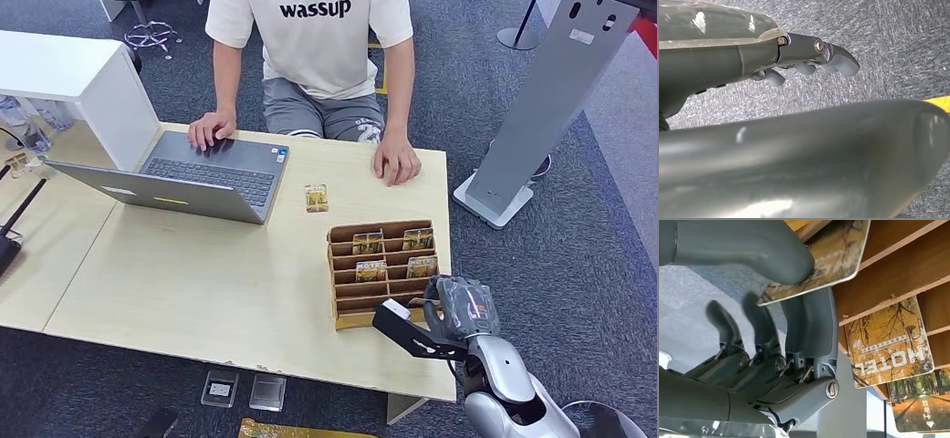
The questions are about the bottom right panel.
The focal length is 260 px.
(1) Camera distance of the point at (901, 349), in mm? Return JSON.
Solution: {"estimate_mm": 163}
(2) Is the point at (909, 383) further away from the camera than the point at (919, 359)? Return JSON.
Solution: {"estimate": true}
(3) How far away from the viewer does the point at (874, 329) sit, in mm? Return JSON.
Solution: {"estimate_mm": 177}
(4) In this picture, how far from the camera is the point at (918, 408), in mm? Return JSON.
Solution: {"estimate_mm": 204}
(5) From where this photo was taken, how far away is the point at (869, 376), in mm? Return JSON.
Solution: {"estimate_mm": 177}
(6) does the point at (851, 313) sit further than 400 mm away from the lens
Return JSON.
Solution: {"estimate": false}
